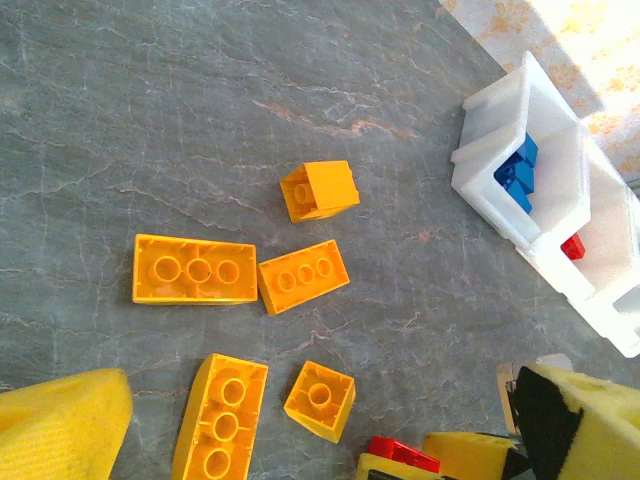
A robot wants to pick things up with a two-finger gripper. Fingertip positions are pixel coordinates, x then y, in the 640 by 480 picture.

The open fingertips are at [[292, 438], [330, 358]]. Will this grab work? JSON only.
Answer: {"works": true}

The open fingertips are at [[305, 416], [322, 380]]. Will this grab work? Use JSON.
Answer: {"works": false, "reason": "too_narrow"}

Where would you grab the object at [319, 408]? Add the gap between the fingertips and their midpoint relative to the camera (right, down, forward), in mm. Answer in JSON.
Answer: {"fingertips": [[297, 444], [335, 361]], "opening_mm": 54, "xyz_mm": [1, 97, 239]}

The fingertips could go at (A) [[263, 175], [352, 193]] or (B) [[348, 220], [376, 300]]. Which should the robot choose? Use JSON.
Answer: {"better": "A", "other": "misses"}

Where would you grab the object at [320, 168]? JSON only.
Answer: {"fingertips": [[298, 144], [328, 250]]}

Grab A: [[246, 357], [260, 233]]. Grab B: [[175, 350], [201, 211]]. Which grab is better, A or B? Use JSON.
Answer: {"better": "B", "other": "slips"}

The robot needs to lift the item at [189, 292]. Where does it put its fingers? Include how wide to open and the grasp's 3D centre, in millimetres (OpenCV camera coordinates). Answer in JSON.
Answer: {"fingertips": [[189, 227], [189, 326]], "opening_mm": 54, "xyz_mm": [-69, 19, 214]}

